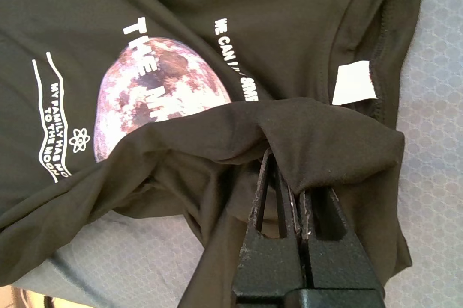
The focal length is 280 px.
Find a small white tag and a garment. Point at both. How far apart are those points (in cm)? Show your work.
Small white tag: pixel (355, 90), depth ≈ 17.0 cm
Garment: pixel (109, 66), depth ≈ 23.3 cm
Gap across the image ≈ 19.2 cm
Depth gap = 23.3 − 17.0 = 6.3 cm
Total distance = √(gap across the image² + depth gap²) = √(19.2² + 6.3²) = 20.2 cm
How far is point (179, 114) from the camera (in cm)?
20.9
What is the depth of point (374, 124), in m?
0.13
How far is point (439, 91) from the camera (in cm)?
16.4
